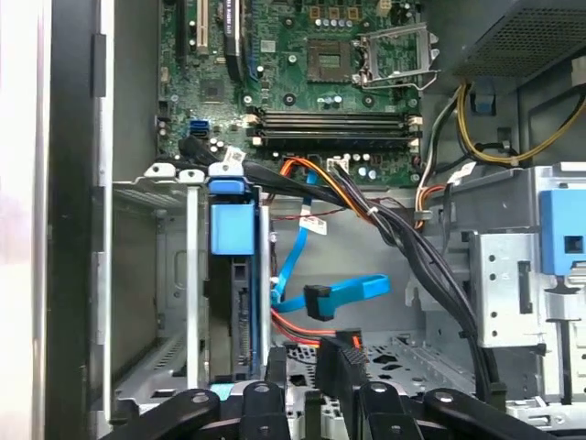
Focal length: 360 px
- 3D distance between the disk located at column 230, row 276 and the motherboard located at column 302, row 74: 0.226 metres
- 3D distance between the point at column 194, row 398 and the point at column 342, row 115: 0.282 metres
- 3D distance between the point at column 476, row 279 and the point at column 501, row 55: 0.198 metres
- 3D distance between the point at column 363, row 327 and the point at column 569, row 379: 0.177 metres
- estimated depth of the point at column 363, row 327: 0.352 metres
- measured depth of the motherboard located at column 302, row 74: 0.339 metres
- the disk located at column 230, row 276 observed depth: 0.194 metres
